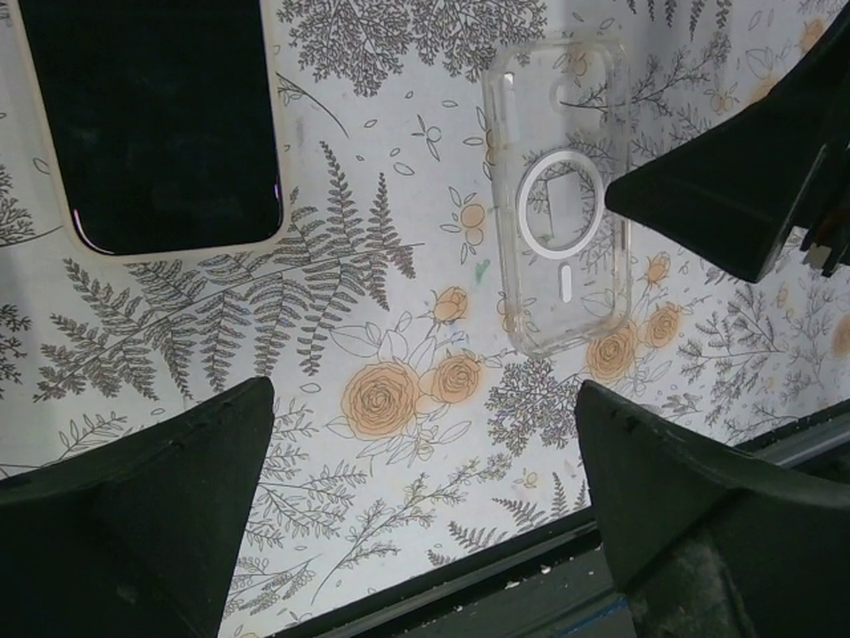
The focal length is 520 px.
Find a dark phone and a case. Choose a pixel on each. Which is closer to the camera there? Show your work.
Dark phone: at (154, 85), depth ≈ 17.0 cm
Case: at (555, 93), depth ≈ 24.9 cm
Compare the depths: 17.0 < 24.9
Closer to the camera: dark phone
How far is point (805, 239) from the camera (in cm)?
22.3
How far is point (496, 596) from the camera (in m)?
0.323
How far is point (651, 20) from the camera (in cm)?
26.2
